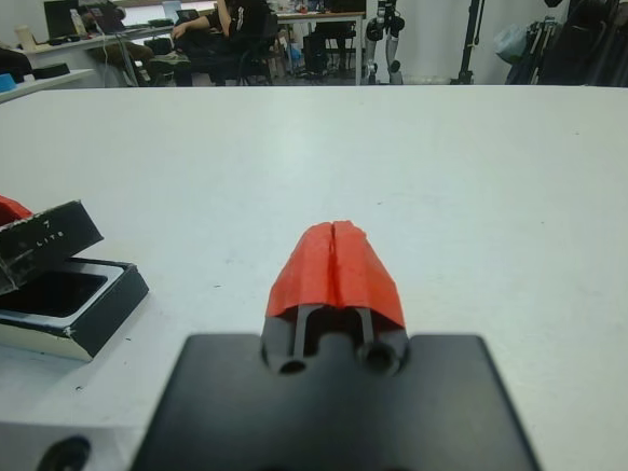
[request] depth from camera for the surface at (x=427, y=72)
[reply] The range from the camera to the surface at (x=427, y=72) is 9.8 feet.
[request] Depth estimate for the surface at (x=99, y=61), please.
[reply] Along the camera's viewing axis, the surface at (x=99, y=61) is 8.6 feet out.
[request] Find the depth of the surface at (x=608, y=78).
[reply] The photo places the surface at (x=608, y=78) at a depth of 6.7 feet.
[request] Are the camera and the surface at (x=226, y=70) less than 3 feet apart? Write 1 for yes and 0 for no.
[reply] 0
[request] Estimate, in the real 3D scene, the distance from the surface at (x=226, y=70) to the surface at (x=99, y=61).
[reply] The 3D distance between the surface at (x=226, y=70) and the surface at (x=99, y=61) comes to 3.4 feet.
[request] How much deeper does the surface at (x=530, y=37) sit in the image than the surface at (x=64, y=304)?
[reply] Taking the surface at (x=64, y=304) as the reference, the surface at (x=530, y=37) is farther away by 7.1 feet.
